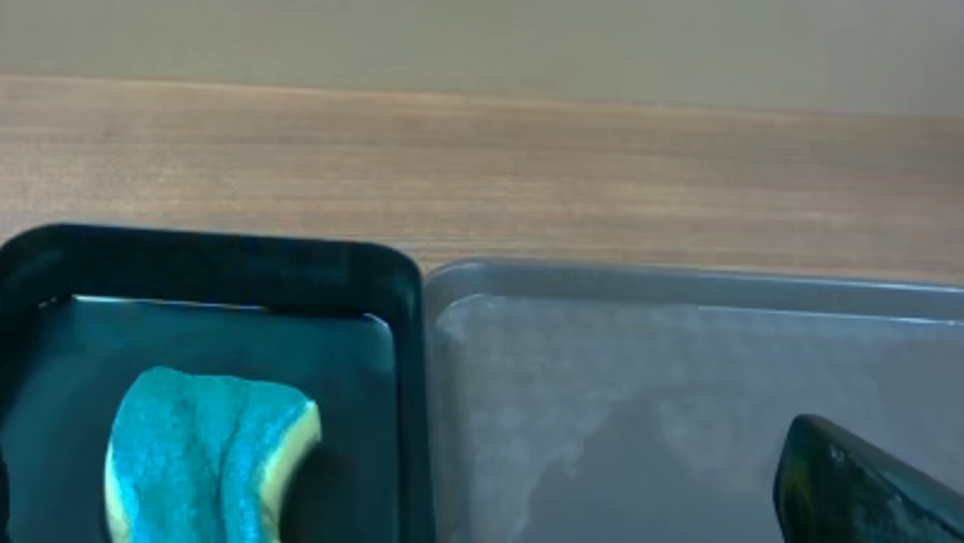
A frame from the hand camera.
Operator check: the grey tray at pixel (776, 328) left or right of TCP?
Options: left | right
right
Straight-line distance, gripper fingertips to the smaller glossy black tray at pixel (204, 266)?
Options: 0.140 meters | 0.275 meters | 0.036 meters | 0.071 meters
0.275 meters
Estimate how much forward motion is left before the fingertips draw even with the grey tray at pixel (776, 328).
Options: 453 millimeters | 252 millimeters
252 millimeters
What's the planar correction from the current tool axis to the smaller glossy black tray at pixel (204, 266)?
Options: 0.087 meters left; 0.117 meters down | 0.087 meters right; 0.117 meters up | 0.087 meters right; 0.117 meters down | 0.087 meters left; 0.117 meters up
0.087 meters left; 0.117 meters down
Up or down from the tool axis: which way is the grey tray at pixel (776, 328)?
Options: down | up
down
